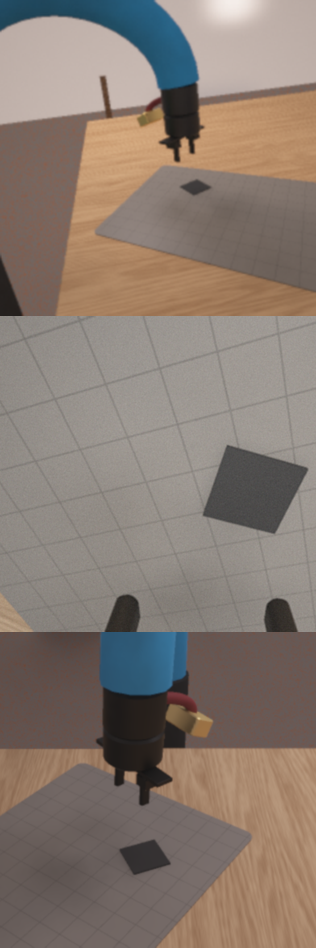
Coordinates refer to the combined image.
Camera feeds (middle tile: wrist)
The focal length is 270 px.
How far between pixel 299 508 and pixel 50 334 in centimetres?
16.5

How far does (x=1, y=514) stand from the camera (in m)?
0.196

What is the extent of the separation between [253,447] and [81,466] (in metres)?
0.102

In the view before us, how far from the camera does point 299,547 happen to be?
0.167 metres

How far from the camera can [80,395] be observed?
149mm

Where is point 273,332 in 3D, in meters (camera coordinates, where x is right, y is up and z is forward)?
(0.054, 0.066, 0.117)

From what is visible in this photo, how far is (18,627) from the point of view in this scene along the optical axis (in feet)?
0.845

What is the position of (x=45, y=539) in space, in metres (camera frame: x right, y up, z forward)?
(-0.075, -0.045, 0.201)

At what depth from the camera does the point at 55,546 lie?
202 millimetres

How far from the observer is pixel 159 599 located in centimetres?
21.1

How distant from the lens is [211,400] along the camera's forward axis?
0.136 m

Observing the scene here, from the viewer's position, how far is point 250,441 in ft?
0.466
